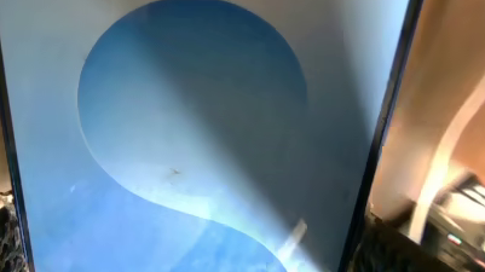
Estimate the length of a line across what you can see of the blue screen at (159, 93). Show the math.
Actual size ≈ 7.1 cm
Edges: (7, 93), (385, 93)
Size in the image = 385 − 7 = 378 px
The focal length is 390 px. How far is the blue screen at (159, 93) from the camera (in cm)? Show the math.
Distance from the camera = focal length × actual size / size in the image = 390 × 7.1 / 378 = 7.3 cm
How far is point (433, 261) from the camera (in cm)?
7.0
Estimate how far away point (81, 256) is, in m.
0.09
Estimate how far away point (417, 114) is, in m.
0.39
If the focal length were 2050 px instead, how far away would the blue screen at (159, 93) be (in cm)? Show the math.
Distance from the camera = focal length × actual size / size in the image = 2050 × 7.1 / 378 = 38.5 cm
